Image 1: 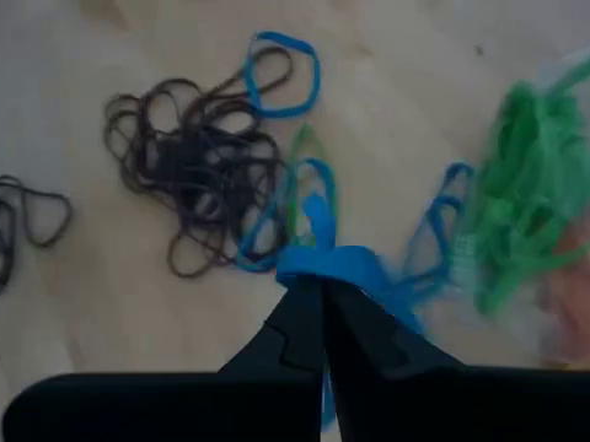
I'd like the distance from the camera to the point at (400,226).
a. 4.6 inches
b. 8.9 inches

b

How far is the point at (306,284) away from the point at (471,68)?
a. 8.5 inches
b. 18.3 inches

a

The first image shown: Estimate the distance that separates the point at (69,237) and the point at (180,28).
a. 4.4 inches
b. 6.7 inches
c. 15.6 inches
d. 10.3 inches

b

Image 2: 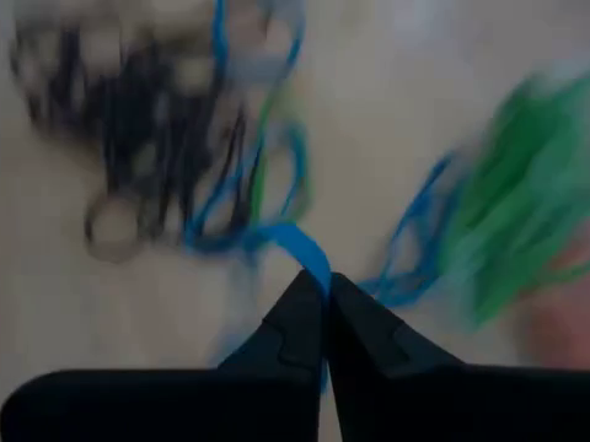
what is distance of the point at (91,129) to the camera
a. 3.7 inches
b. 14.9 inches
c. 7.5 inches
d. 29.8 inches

c

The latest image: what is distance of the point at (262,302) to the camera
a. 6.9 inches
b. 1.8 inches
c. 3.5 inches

a

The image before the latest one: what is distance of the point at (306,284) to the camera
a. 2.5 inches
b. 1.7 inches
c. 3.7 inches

c

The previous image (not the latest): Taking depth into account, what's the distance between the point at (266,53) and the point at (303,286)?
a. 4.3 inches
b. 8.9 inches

b

